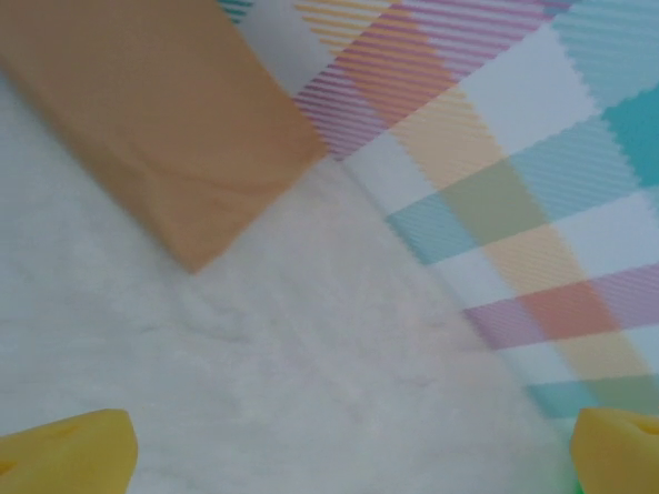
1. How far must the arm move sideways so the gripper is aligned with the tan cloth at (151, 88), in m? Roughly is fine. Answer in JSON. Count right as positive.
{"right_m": -0.16}
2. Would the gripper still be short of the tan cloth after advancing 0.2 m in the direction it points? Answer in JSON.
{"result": true}
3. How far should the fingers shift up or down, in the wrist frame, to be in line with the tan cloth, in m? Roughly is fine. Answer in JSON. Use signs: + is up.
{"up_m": 0.05}
